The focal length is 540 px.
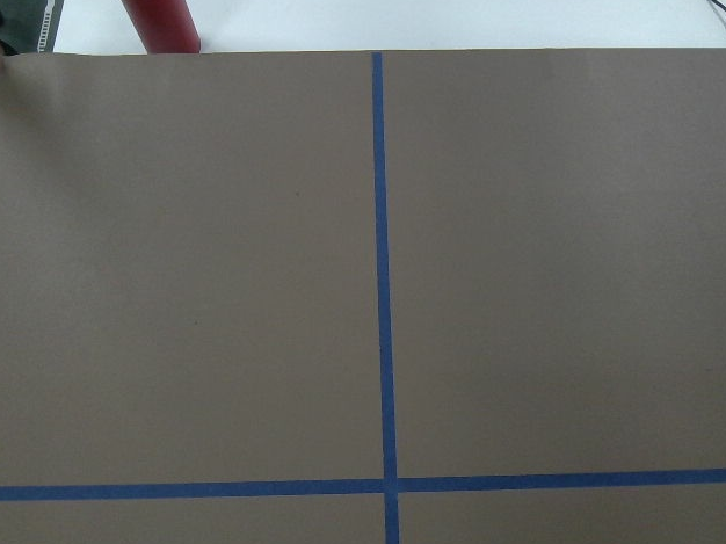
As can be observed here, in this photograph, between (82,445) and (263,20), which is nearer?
(82,445)

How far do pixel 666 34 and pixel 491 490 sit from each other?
605 millimetres

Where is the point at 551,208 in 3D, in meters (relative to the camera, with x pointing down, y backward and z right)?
(-0.056, -0.478, 0.166)

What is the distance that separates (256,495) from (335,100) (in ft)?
1.157

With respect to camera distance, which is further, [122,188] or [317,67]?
[317,67]

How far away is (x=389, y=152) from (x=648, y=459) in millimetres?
329

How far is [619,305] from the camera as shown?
0.448 m

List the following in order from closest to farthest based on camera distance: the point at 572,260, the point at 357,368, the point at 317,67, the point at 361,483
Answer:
the point at 361,483, the point at 357,368, the point at 572,260, the point at 317,67

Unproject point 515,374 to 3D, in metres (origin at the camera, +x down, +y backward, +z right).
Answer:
(0.081, -0.429, 0.121)

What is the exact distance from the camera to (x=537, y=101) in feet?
1.689

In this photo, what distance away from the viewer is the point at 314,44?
64.3 centimetres

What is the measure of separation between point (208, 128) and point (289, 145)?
3.09 inches

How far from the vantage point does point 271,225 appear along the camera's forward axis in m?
0.470

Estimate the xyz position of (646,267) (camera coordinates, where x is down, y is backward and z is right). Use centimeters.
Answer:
(-0.4, -46.0, 24.1)

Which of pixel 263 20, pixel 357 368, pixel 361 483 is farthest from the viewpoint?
pixel 263 20

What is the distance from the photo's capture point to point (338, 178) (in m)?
0.486

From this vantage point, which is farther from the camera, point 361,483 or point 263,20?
point 263,20

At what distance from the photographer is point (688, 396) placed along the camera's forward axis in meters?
0.424

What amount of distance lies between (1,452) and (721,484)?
1.786ft

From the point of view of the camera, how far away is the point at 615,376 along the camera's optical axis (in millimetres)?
429

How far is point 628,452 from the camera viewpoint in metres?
0.410

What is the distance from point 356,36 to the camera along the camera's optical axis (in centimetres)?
64.9

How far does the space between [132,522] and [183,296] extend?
173 millimetres
